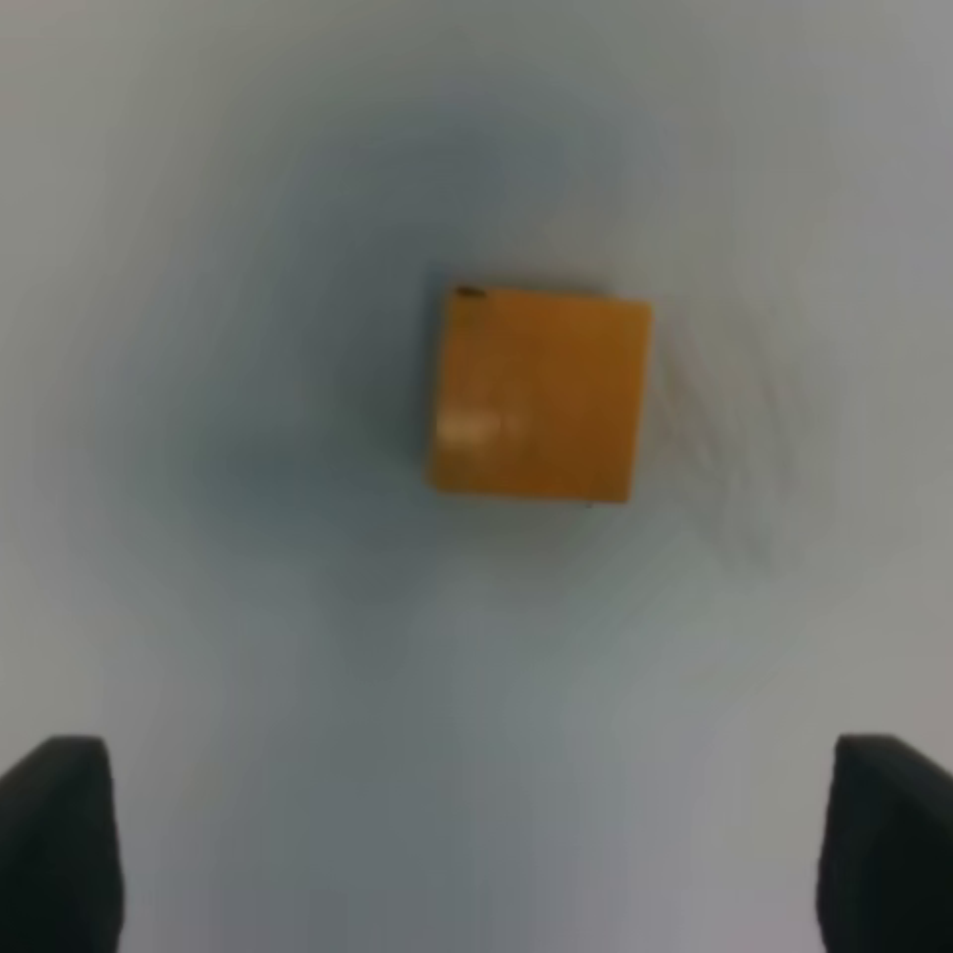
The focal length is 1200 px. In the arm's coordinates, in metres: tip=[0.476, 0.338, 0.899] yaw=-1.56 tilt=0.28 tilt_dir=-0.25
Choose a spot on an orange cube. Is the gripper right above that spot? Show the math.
Orange cube: pixel (541, 378)
Going straight down, the gripper lands at: (406, 506)
Error right in the image: about 0.026 m
Error up in the image: about 0.035 m
Image right, in the arm's axes = (cos(yaw), sin(yaw)) = (cos(-1.56), sin(-1.56)) = (0.011, -1.000)
Image up, in the arm's axes = (-sin(yaw), cos(yaw)) = (1.000, 0.011)
Move = error right * image right + error up * image up = 0.026 * (0.011, -1.000) + 0.035 * (1.000, 0.011) = (0.035, -0.026) m
Goal = tip + move = (0.476, 0.338) + (0.035, -0.026) = (0.511, 0.312) m
Distance to move = sqrt(0.035^2 + (-0.026)^2) = 0.044 m
Lined up (within 0.02 m)? 0.044 >= 0.02, so no
